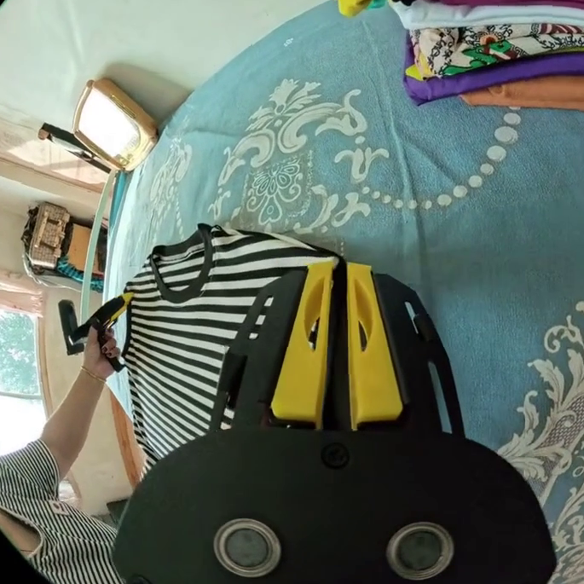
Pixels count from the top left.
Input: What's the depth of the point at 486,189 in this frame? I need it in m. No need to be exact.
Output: 0.15 m
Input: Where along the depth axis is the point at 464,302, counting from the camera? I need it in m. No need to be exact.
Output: 0.16 m
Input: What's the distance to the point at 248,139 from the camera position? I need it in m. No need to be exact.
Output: 0.37 m
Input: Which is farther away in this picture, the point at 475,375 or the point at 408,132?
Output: The point at 408,132
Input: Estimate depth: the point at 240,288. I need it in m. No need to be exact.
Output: 0.32 m
